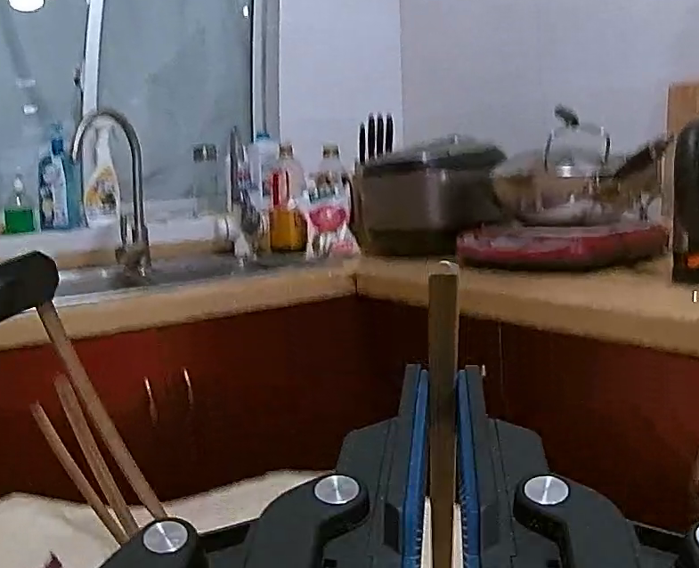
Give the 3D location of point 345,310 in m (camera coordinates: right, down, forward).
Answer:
(-0.009, 0.049, 1.043)

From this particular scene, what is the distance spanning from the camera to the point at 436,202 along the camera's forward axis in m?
1.069

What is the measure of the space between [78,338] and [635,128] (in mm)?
1160

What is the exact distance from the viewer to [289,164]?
1.367 meters

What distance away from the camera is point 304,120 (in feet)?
5.146

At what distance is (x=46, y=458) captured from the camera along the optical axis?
75.0 cm

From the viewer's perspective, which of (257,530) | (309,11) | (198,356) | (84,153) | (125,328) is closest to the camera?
(257,530)

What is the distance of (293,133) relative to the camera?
5.102 ft

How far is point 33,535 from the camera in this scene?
0.488 meters

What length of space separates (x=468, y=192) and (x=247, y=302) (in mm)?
488

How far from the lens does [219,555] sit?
0.248ft

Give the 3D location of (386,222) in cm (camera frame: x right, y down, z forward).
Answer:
(7.5, -12.8, 113.0)

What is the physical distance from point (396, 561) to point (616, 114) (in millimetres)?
1248

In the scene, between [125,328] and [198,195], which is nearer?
[125,328]

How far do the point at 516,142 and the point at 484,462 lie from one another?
1.384 metres

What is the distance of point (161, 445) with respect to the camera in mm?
850

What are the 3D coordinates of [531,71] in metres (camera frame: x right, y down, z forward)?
(0.453, -0.545, 1.275)

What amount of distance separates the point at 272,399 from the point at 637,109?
96.8 cm

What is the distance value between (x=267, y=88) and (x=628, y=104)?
1026mm

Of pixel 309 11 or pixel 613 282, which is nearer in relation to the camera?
pixel 613 282

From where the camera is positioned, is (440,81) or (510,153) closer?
(510,153)

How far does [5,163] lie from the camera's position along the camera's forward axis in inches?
51.98

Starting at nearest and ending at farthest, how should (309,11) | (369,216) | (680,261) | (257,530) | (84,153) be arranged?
(257,530), (680,261), (369,216), (84,153), (309,11)
